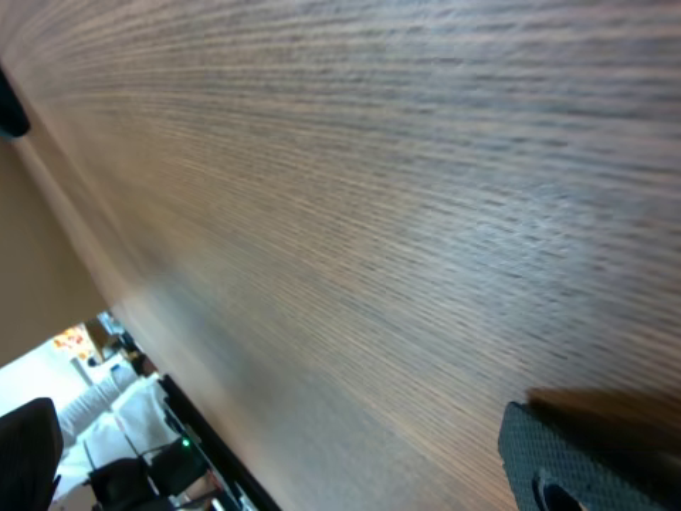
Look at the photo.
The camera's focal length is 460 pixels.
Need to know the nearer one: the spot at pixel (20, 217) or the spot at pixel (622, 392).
the spot at pixel (622, 392)
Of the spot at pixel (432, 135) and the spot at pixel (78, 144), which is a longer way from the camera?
the spot at pixel (78, 144)
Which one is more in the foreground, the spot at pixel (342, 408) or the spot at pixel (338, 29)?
the spot at pixel (338, 29)
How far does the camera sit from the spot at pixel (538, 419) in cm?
~8.8 centimeters
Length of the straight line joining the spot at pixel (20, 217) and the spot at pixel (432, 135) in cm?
~100.8 centimeters
